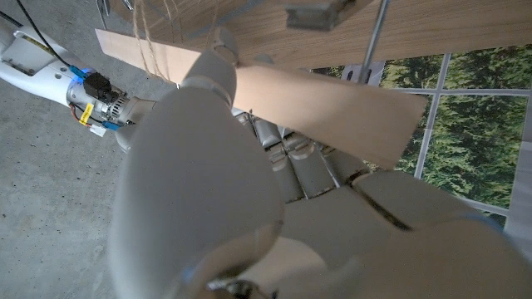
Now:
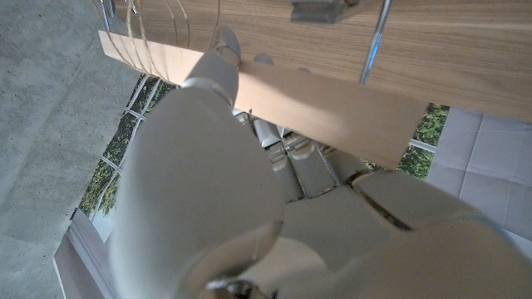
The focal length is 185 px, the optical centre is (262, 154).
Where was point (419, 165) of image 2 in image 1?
[510, 113]
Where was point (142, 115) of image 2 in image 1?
hidden
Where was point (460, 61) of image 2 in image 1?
out of view
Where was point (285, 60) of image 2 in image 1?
[333, 54]
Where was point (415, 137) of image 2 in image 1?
[497, 86]
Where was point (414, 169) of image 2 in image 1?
[504, 118]
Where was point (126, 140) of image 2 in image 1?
hidden
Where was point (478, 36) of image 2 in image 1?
out of view
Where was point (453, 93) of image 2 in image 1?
out of view
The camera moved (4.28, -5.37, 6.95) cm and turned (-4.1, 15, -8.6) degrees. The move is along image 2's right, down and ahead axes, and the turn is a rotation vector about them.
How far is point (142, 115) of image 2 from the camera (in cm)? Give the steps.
Match in image 1: hidden, so can't triangulate
Estimated depth ≈ 70.6 cm
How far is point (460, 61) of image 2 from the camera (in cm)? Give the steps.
Match in image 1: out of view, so can't triangulate
Estimated depth ≈ 28.1 cm
